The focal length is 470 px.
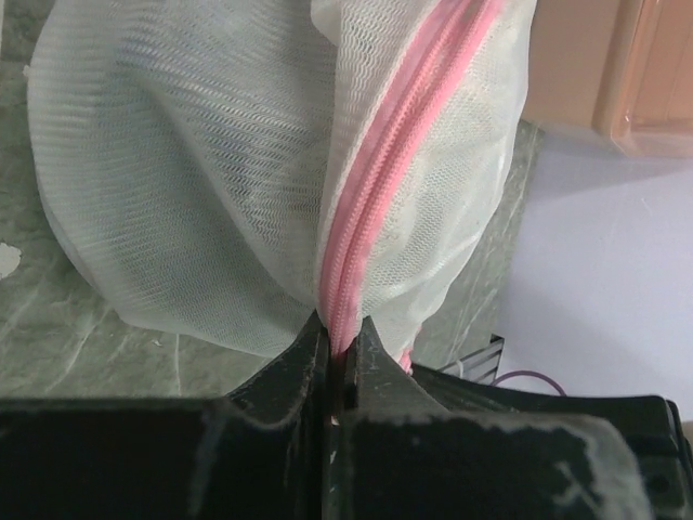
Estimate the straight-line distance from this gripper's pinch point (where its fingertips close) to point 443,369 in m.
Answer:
0.42

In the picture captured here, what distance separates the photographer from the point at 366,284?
0.407 feet

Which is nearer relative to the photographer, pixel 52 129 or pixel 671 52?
pixel 52 129

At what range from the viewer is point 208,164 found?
0.409 feet

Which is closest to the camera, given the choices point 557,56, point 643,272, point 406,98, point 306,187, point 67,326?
point 406,98

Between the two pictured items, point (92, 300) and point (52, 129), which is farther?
point (92, 300)

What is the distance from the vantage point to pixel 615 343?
0.62m

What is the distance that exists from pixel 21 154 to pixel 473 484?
18.3cm

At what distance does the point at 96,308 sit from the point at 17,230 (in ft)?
0.14

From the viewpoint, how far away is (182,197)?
0.14 metres

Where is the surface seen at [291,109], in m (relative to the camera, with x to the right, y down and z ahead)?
(-0.014, -0.038, 0.118)

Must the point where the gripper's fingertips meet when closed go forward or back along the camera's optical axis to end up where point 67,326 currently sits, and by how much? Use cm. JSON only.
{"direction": "forward", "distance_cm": 3.9}

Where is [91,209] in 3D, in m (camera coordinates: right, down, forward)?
(-0.081, -0.016, 0.151)

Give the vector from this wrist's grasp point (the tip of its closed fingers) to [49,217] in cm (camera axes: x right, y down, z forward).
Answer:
(-10.5, -3.3, 1.9)

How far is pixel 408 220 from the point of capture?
4.99 inches

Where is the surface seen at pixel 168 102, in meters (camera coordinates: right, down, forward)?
(-0.045, -0.040, 0.120)

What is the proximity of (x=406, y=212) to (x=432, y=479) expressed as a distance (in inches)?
3.88

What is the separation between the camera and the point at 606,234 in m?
0.62

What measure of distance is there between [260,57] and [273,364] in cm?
7.5

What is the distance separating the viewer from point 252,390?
0.08 m

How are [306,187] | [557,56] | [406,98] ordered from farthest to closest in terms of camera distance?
1. [557,56]
2. [306,187]
3. [406,98]

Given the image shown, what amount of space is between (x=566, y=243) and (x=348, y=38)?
24.79 inches

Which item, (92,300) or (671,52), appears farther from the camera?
(671,52)

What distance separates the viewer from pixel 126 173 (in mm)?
142

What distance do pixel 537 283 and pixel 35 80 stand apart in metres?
0.66

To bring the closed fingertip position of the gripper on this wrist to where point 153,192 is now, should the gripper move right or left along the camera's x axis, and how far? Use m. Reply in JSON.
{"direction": "left", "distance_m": 0.058}

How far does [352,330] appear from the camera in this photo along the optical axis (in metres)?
0.12
